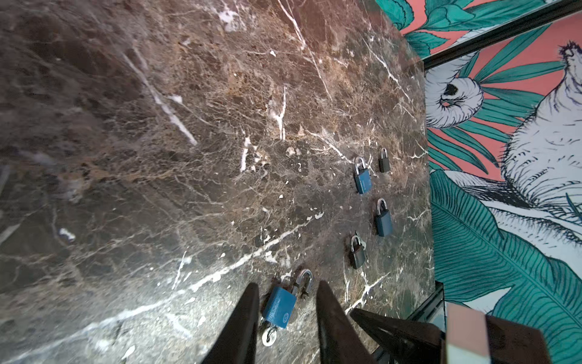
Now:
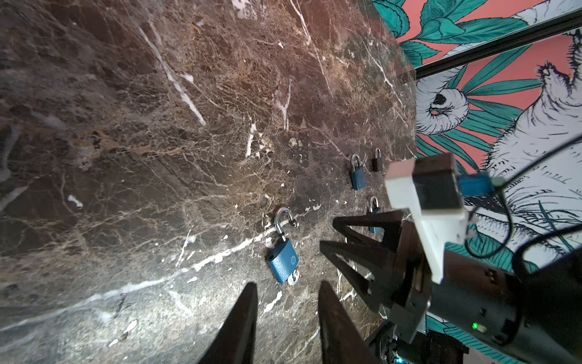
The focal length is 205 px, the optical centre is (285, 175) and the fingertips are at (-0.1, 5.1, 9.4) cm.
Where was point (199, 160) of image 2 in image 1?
[192, 180]
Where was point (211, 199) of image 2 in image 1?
[206, 218]
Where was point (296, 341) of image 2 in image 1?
[302, 354]
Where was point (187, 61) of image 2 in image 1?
[175, 82]
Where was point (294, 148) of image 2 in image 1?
[292, 157]
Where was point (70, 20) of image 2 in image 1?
[54, 56]
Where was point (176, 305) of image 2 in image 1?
[174, 327]
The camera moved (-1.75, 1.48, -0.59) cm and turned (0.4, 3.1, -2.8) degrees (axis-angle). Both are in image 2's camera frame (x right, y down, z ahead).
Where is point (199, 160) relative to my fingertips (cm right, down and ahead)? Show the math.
In image 1: (192, 180)
Lens distortion: small
With the camera's turn undone = (192, 180) rotated by (-0.4, -3.1, 2.8) degrees = (178, 177)
Parallax in x = 178 - 199 = -21 px
Pixels from centre = 178 - 285 = -107 px
Depth = (focal length * move right - pixels from centre * move ahead) / parallax = (205 * (-1.75) - (-107) * (-0.59)) / (-21) = (-358.75 - 63.13) / (-21) = -421.88 / (-21) = 20.1 cm
Right of the camera = (x - centre x) * depth / focal length = (199 - 285) * 20.1 / 205 = -8.4 cm
Down from the camera = (y - centre y) * depth / focal length = (160 - 175) * 20.1 / 205 = -1.5 cm
Offset = (right, down, depth) - fingertips = (-8.4, -1.5, 20.1) - (-0.1, 5.1, 9.4) = (-8.3, -6.6, 10.7) cm
Between the fingers? no
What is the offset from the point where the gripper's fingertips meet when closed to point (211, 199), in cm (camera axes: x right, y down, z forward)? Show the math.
In image 1: (206, 218)
Lens distortion: small
With the camera's turn undone = (206, 218) rotated by (-0.4, -3.1, 2.8) degrees = (191, 216)
Parallax in x = 191 - 211 = -20 px
Pixels from centre = 191 - 285 = -94 px
Depth = (focal length * move right - pixels from centre * move ahead) / parallax = (205 * (-1.75) - (-94) * (-0.59)) / (-20) = (-358.75 - 55.46) / (-20) = -414.21 / (-20) = 20.7 cm
Right of the camera = (x - centre x) * depth / focal length = (211 - 285) * 20.7 / 205 = -7.5 cm
Down from the camera = (y - centre y) * depth / focal length = (199 - 175) * 20.7 / 205 = 2.4 cm
Offset = (right, down, depth) - fingertips = (-7.5, 2.4, 20.7) - (-0.1, 5.1, 9.4) = (-7.4, -2.7, 11.3) cm
Between the fingers? no
